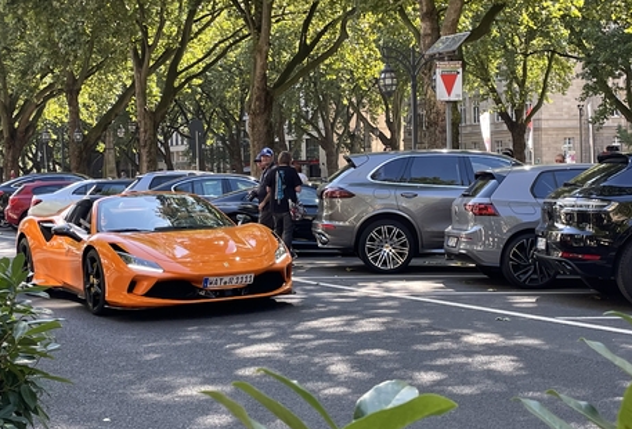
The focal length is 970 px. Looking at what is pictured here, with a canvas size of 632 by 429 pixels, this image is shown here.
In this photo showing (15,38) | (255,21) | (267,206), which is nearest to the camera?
(267,206)

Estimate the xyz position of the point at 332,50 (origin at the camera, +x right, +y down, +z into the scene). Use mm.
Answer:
(510, -5043, 29909)

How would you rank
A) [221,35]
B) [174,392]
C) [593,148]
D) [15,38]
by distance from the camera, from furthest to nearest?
[593,148] → [221,35] → [15,38] → [174,392]

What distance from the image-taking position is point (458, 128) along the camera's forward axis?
73.8ft

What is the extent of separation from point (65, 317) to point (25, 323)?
7.41m

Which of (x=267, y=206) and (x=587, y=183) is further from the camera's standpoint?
(x=267, y=206)

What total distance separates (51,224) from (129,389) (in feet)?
20.6

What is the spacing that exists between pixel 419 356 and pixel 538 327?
192 centimetres

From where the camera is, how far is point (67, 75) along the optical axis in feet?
129

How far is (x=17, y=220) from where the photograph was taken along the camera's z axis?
93.5ft

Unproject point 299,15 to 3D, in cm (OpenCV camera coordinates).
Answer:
(-57, -687, 3362)

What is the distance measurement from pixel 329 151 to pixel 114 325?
4754 centimetres

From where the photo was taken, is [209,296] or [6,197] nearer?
[209,296]

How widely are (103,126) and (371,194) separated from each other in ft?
94.9

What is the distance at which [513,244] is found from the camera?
40.7 feet

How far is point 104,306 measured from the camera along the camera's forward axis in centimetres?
1032

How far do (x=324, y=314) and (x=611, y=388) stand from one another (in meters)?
4.01

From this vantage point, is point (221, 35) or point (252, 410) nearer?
point (252, 410)

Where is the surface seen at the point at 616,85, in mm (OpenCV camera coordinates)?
(12287, -5297, 40021)

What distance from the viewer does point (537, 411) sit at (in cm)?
107

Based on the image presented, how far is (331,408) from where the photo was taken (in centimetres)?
586

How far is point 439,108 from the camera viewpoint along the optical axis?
69.8ft

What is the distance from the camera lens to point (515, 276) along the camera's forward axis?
12.4m
